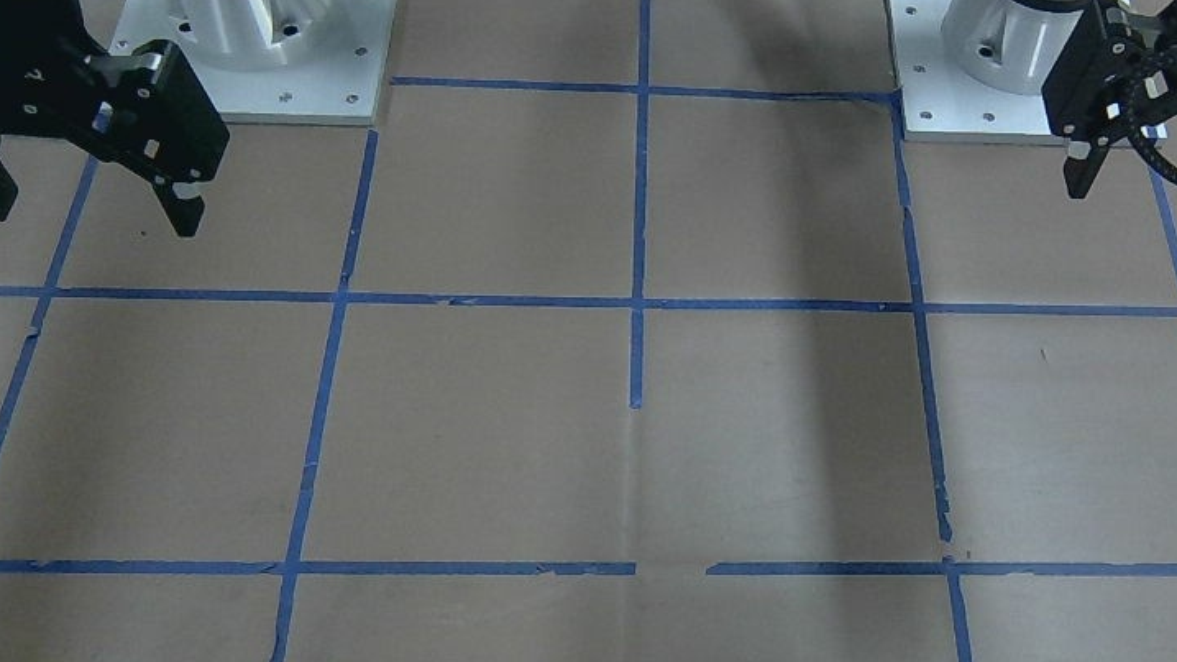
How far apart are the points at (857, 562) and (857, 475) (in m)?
0.07
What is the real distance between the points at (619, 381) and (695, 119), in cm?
29.4
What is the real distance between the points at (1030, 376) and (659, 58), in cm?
47.3
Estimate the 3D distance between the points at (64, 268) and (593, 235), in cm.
44.1
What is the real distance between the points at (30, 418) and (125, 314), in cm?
10.9
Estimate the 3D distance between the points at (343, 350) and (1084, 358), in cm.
61.6
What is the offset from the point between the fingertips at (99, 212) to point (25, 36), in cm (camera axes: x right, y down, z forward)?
3.7, -4.8, -12.0
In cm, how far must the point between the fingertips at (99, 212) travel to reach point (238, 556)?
35.4
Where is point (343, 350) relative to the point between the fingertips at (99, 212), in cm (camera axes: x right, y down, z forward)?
-0.6, 5.2, 37.8
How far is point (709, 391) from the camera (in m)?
0.93
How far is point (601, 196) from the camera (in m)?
1.03
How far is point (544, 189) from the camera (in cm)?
102.8
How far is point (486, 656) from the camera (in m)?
0.82
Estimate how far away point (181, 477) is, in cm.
87.3
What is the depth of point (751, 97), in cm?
109.2
